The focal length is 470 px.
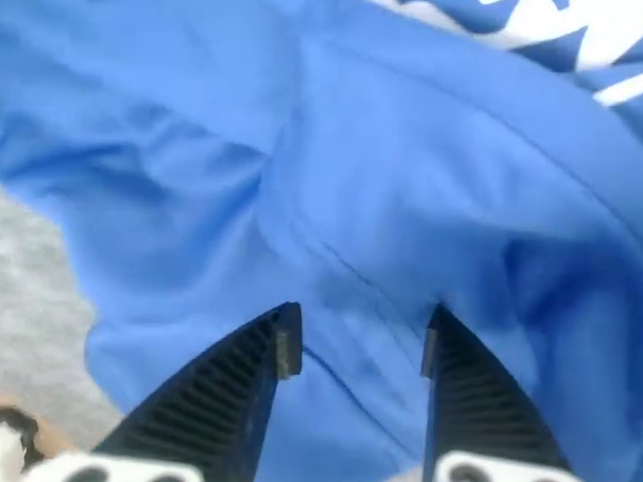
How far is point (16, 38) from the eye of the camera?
0.415 feet

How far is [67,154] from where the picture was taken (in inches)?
5.47

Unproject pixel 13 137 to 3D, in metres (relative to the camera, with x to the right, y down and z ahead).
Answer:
(-0.090, -0.030, 0.140)

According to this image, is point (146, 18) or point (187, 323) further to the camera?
point (187, 323)

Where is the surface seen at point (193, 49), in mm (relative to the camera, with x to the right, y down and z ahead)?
(-32, -48, 120)

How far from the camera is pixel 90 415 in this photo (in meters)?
0.217

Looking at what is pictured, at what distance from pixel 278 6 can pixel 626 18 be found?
0.248ft

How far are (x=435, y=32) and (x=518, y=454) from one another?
3.40 inches

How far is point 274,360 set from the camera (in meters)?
0.117

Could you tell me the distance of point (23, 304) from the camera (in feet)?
0.605

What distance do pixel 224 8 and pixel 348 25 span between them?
0.099 ft

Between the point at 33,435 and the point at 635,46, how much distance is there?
28.7 cm

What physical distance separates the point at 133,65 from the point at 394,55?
67 mm

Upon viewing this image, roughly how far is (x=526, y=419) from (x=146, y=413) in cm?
7.1

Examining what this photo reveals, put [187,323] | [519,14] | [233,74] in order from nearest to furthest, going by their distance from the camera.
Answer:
1. [519,14]
2. [233,74]
3. [187,323]

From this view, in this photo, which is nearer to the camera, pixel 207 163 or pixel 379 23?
pixel 379 23

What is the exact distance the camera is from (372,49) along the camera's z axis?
10.5 cm

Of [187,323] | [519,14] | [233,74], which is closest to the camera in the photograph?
[519,14]

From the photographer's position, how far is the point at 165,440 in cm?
8.4

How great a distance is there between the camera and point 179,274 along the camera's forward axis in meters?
0.144

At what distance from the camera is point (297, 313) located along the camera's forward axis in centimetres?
12.9

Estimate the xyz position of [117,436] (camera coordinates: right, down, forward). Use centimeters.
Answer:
(-3.6, 3.4, 8.4)

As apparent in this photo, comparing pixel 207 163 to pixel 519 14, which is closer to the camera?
pixel 519 14
